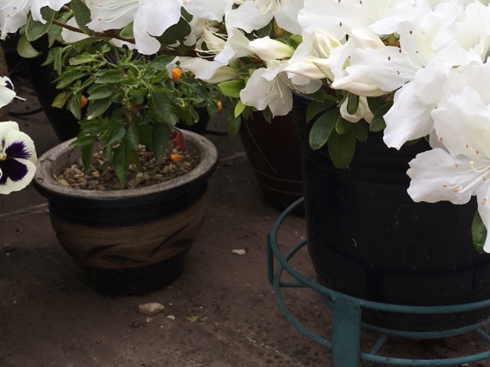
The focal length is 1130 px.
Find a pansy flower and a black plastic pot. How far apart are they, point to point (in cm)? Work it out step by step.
Pansy flower: at (1, 157), depth ≈ 112.7 cm
Black plastic pot: at (393, 238), depth ≈ 109.4 cm
Offset across the image ≈ 39.6 cm
Depth offset = 112.7 - 109.4 = 3.3 cm
Straight-line distance = sqrt(offset across the image^2 + depth offset^2) = sqrt(39.6^2 + 3.3^2) = 39.7 cm
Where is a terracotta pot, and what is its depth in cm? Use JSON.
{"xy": [128, 222], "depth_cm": 132.6}
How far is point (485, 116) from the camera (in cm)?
82.2
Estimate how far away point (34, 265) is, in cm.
147.4
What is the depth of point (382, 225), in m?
1.095
